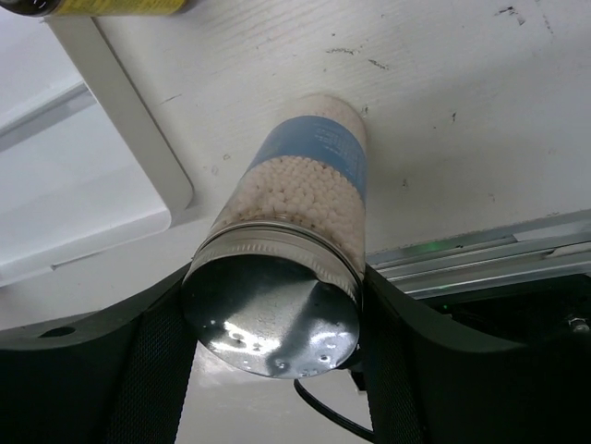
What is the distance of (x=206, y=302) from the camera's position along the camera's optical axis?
0.111 m

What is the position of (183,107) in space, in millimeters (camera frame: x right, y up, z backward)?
(-75, 80, -240)

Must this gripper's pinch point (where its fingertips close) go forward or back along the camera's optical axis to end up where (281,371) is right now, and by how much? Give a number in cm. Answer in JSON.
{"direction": "back", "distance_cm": 2.8}

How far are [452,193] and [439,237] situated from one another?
0.115ft

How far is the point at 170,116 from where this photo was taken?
0.803 ft

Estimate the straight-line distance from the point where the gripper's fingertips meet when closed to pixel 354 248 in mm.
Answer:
39

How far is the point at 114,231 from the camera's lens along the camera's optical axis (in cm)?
30.3

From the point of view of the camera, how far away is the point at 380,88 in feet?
0.688

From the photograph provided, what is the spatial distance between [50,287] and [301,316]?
0.374 metres

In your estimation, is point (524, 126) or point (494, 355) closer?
point (494, 355)

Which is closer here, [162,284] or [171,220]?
[162,284]

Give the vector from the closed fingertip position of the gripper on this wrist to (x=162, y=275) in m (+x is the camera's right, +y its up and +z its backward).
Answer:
(-0.116, -0.027, -0.182)

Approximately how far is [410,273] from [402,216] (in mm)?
55

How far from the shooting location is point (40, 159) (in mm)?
281

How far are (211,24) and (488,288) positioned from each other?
10.38 inches

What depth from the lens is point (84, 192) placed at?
0.292 m

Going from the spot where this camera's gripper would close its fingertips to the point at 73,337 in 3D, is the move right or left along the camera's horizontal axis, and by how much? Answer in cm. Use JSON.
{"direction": "left", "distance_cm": 3.7}

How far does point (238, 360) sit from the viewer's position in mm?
122

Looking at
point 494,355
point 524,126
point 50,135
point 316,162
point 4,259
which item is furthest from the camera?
point 4,259

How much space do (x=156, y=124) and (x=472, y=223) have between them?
228 millimetres

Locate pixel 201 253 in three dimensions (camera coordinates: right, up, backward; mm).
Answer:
(-29, -8, -111)

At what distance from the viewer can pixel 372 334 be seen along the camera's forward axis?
11.2 cm

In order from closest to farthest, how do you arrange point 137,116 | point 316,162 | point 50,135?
1. point 316,162
2. point 137,116
3. point 50,135

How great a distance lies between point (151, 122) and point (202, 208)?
0.236 feet

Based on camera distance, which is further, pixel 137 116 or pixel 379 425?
pixel 137 116

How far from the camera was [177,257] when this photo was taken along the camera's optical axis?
0.316 meters

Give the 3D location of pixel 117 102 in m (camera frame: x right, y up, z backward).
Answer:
(-0.110, 0.077, -0.221)
